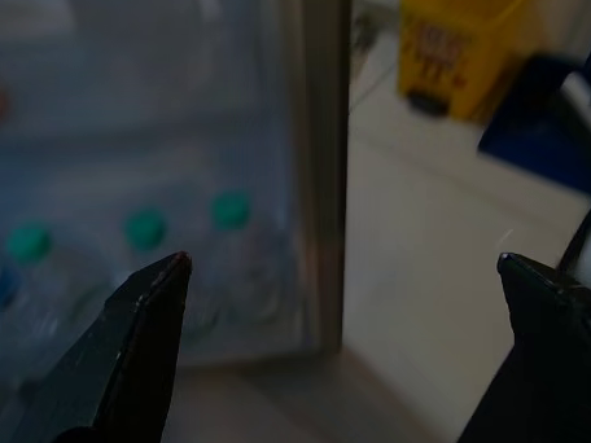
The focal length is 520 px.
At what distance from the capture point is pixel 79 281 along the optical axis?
465mm

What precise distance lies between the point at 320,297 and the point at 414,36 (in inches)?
26.99

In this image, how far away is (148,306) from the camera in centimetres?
8.6

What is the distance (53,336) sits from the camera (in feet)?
1.69

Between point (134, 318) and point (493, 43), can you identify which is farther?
point (493, 43)

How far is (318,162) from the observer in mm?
474

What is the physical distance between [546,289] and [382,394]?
86.3 centimetres

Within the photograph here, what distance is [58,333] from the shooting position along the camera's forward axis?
1.679ft

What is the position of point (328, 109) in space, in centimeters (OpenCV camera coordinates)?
(2.7, -9.3, 42.6)

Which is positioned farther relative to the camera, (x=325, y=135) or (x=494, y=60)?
(x=494, y=60)

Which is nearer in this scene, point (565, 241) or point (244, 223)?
point (244, 223)

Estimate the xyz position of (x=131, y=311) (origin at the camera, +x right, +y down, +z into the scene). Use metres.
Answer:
(-0.026, 0.014, 0.083)

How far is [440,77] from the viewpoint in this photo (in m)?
1.15

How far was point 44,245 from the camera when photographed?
1.376 ft

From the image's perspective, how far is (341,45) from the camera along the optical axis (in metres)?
0.38

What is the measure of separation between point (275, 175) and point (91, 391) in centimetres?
37.3

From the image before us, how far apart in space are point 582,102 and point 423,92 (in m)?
0.35

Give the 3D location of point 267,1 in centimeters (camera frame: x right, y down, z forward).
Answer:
(-1.7, -13.3, 30.8)

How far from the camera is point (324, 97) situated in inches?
16.27

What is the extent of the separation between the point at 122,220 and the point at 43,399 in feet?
1.22

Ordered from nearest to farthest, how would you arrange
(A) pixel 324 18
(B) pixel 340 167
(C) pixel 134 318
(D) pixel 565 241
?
(C) pixel 134 318 < (A) pixel 324 18 < (B) pixel 340 167 < (D) pixel 565 241

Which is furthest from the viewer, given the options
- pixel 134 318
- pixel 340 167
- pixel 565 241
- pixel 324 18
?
pixel 565 241

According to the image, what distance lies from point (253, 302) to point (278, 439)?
45.0cm
